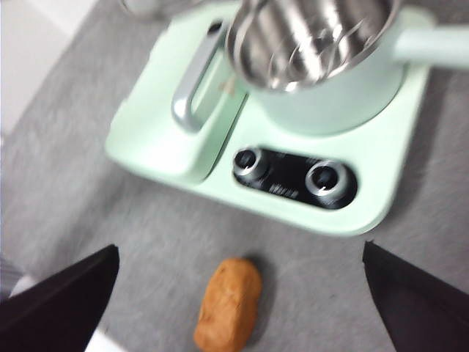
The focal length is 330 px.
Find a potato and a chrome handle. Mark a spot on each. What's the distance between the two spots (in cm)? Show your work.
Potato: pixel (229, 309), depth ≈ 31.2 cm
Chrome handle: pixel (181, 106), depth ≈ 34.4 cm
Offset across the image ≈ 20.5 cm
Depth offset = 34.4 − 31.2 = 3.2 cm
Straight-line distance = √(offset across the image² + depth offset²) = √(20.5² + 3.2²) = 20.7 cm
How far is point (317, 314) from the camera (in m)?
0.317
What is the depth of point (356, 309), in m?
0.303
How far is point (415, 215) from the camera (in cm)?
31.2
